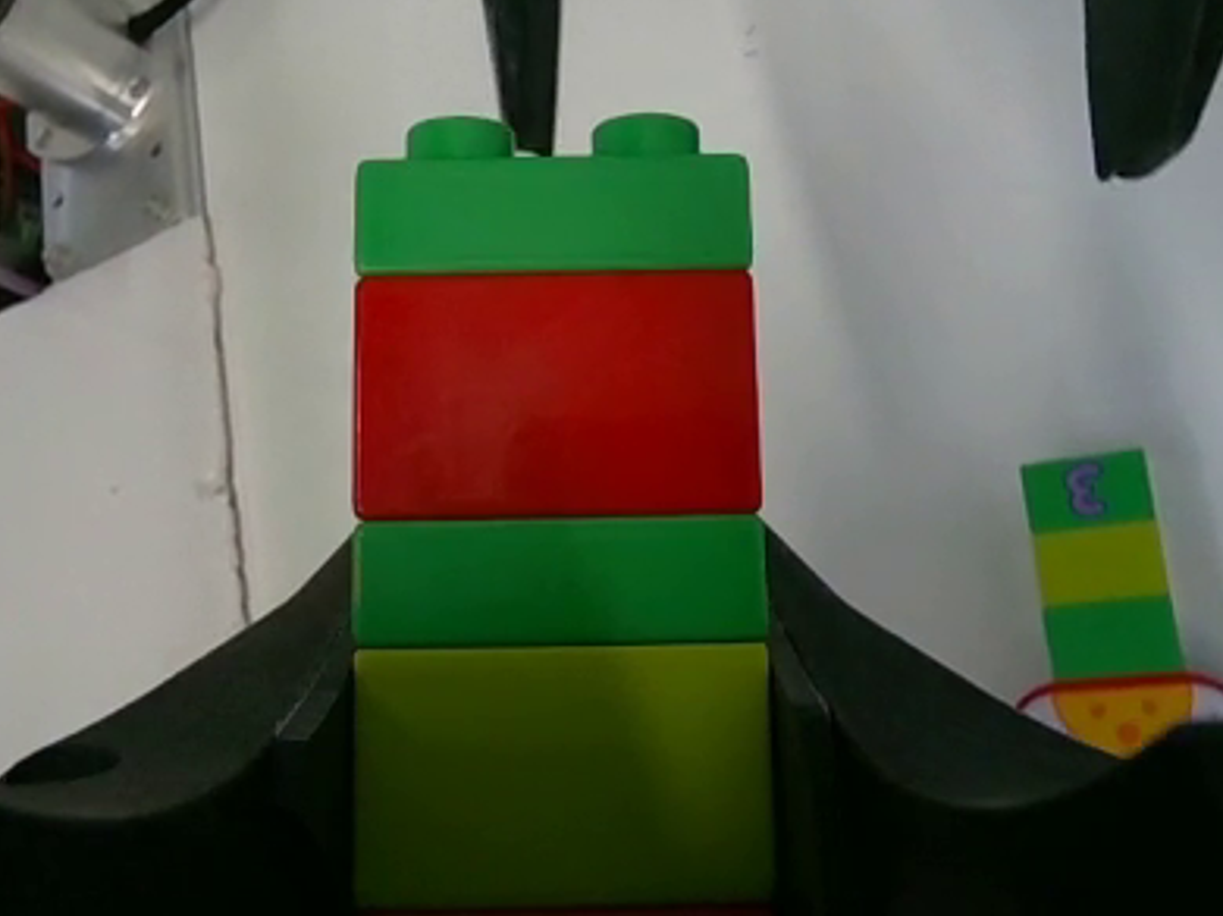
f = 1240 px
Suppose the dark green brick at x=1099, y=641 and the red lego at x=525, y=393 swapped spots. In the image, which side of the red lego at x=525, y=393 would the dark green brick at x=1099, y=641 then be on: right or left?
left
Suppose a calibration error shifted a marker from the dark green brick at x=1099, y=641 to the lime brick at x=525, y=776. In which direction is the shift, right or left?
left
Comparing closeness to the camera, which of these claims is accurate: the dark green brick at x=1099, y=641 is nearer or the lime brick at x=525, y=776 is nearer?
the lime brick is nearer
